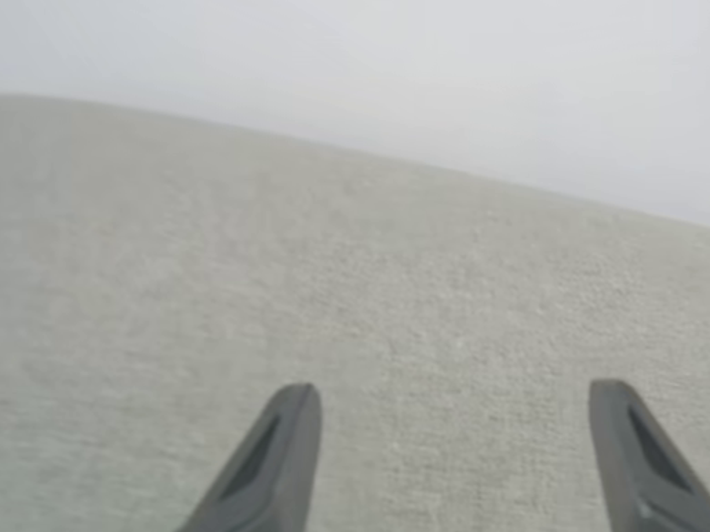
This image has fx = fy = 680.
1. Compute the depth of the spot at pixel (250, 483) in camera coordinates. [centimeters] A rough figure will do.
9 centimeters
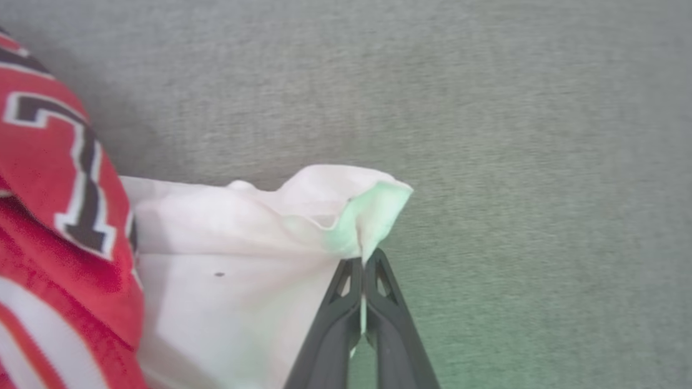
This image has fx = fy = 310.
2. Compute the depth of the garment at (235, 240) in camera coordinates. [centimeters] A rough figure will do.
11 centimeters
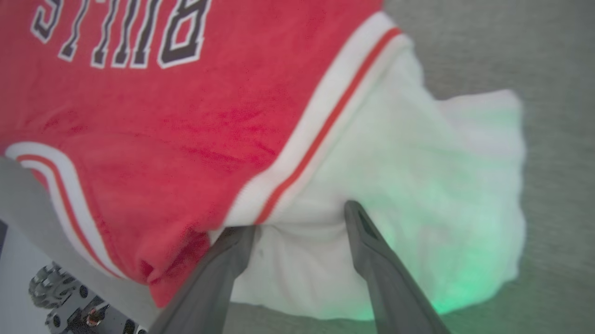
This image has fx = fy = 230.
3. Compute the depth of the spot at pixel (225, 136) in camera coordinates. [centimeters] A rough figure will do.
12 centimeters
